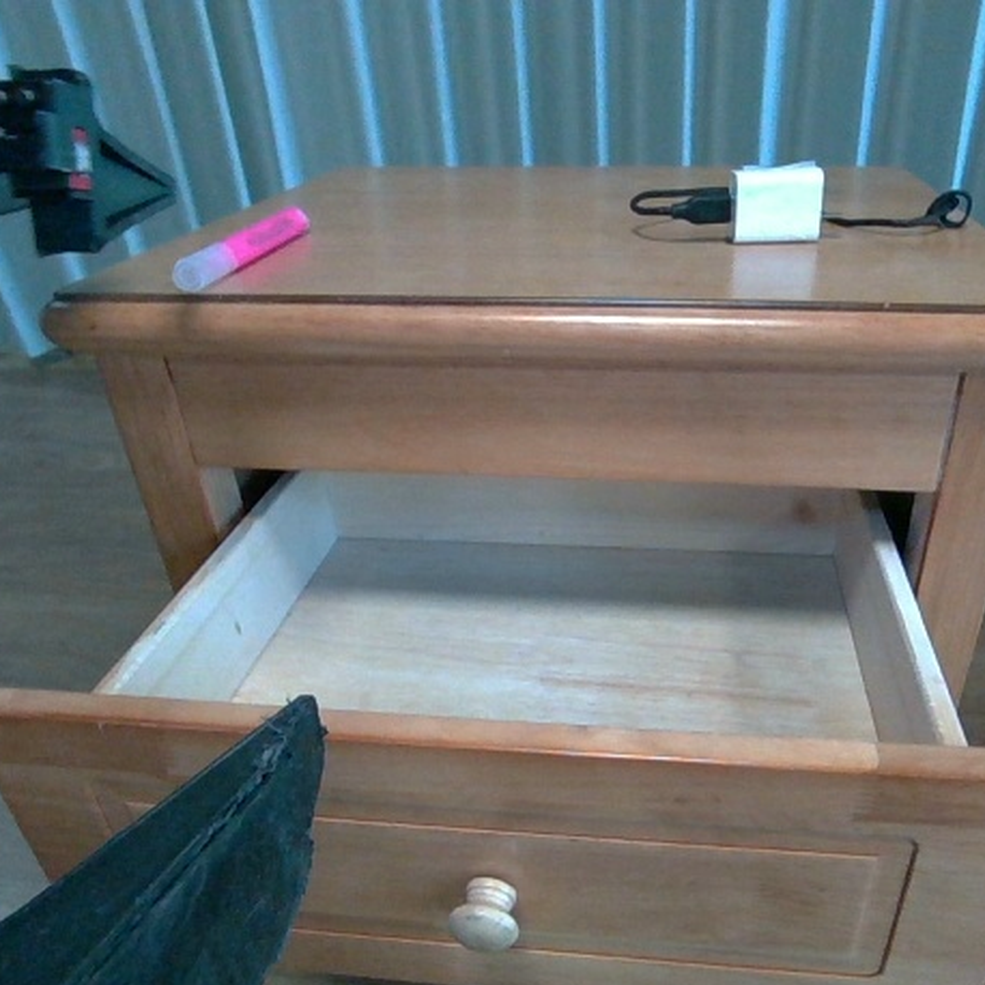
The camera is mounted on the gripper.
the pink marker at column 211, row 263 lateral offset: Left: 19 cm
